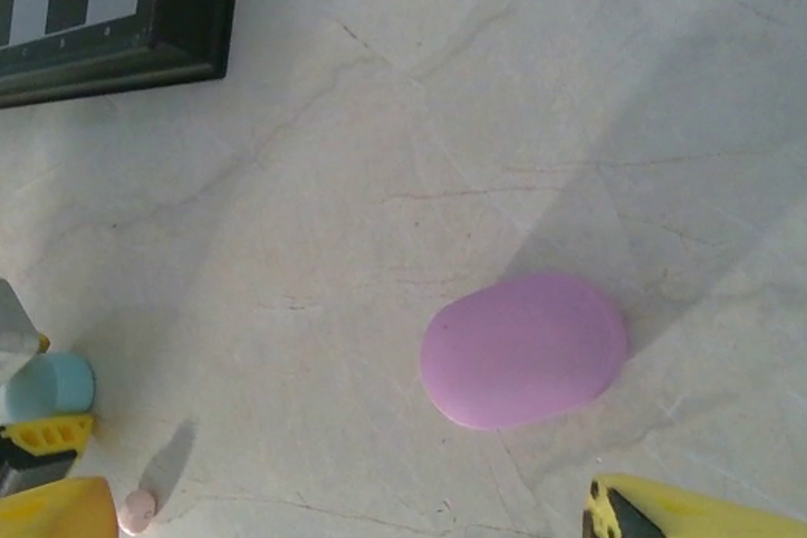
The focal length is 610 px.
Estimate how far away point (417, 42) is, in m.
0.230
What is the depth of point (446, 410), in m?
0.186
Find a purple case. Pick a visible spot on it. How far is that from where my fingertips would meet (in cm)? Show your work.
Where the fingertips would meet: at (347, 507), depth ≈ 9.3 cm
Purple case: at (527, 348), depth ≈ 17.1 cm
Ahead = object depth - fingertip depth = 17.1 - 9.3 = 7.8 cm
Right of the fingertips ≈ 5.2 cm
Down from the fingertips ≈ -1.5 cm
Straight-line distance = √(ahead² + right² + down²) = √(7.8² + 5.2² + (-1.5)²) = 9.5 cm
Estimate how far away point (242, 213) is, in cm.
27.9
